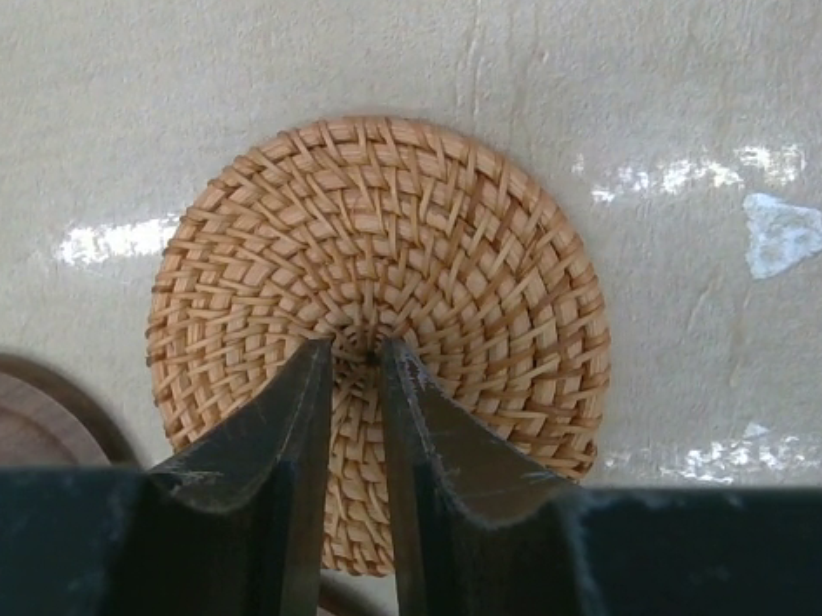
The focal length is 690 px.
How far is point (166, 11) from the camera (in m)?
0.161
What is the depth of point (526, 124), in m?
0.147
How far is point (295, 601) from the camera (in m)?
0.074
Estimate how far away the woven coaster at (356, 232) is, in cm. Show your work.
True span ≈ 10.5 cm
Opposite edges: (170, 436), (575, 233)
Span in the image = √((575 − 170)² + (436 − 233)²) = 453 px
Depth = focal length × true span / span in the image = 690 × 10.5 / 453 = 16.0 cm
